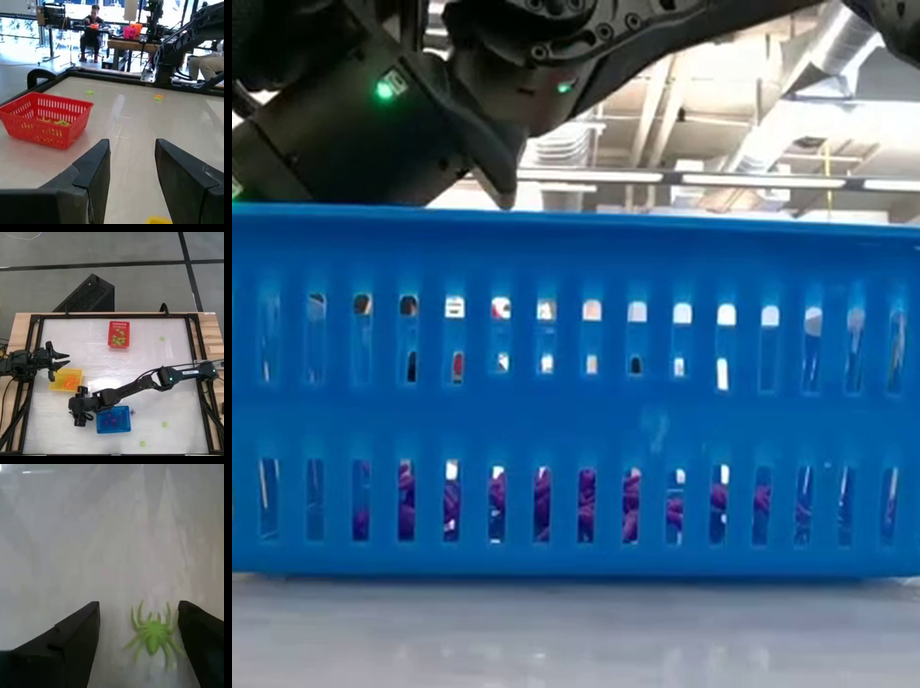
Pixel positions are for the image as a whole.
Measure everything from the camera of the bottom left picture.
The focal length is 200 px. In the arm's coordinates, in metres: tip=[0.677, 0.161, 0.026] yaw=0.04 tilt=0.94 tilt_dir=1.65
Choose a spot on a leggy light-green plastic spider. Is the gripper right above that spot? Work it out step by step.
Leggy light-green plastic spider: pixel (153, 636)
Spot straight below the gripper: (143, 614)
Gap right in the picture ~ 0.006 m
Gap up in the picture ~ -0.012 m
Picture right, in the arm's axes = (cos(yaw), sin(yaw)) = (cos(0.04), sin(0.04)) = (0.999, 0.040)
Picture up, in the arm's axes = (-sin(yaw), cos(yaw)) = (-0.040, 0.999)
Move = gap right * picture right + gap up * picture up = 0.006 * (0.999, 0.040) + (-0.012) * (-0.040, 0.999) = (0.006, -0.012) m
New position = tip + move = (0.677, 0.161) + (0.006, -0.012) = (0.683, 0.149) m
Length of the move = sqrt(0.006**2 + (-0.012)**2) = 0.013 m
Lined up (within 0.02 m)? 0.013 < 0.02, so yes
